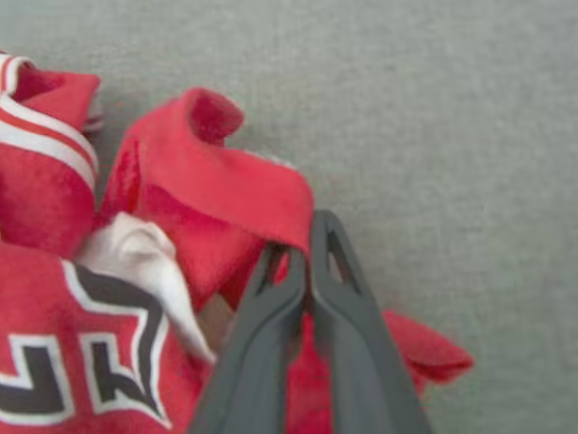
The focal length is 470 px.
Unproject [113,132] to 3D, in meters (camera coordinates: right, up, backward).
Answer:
(-0.078, 0.038, -0.204)

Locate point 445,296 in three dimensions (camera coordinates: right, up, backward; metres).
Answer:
(0.051, -0.026, -0.152)

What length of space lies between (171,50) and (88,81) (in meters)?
0.045

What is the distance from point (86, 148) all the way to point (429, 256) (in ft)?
0.417

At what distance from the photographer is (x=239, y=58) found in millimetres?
201

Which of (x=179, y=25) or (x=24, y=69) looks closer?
(x=24, y=69)

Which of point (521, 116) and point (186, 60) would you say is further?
point (186, 60)

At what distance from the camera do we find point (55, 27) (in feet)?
0.796

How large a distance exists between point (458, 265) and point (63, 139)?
5.66 inches

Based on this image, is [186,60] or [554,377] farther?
[186,60]

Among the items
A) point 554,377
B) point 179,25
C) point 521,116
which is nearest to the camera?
point 554,377

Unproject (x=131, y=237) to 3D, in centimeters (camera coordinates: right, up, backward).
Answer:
(-4.9, -0.6, -14.4)

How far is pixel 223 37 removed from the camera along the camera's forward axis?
8.16 inches

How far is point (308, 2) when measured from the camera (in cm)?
20.2

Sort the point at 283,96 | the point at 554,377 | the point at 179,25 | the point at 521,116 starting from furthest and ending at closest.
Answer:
the point at 179,25
the point at 283,96
the point at 521,116
the point at 554,377

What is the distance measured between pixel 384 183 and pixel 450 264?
3.7 cm

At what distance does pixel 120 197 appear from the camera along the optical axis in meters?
0.157

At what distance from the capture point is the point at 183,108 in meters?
0.146

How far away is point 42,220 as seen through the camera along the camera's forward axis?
0.153 metres

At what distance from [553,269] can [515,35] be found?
0.301ft

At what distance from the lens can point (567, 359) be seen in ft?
0.455

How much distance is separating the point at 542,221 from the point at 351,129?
7.4cm

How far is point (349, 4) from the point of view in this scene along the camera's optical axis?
196 millimetres
